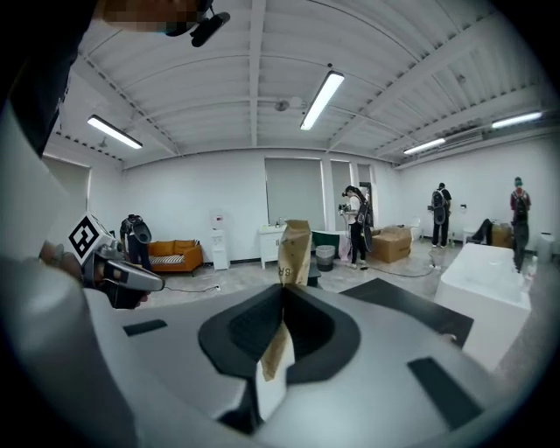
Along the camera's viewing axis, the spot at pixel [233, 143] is 2.7 metres out.
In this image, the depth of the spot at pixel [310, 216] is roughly 3.4 metres.
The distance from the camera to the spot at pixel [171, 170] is 2.6 metres.
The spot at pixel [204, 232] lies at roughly 2.8 metres from the camera.
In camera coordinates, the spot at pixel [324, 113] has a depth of 2.0 metres.
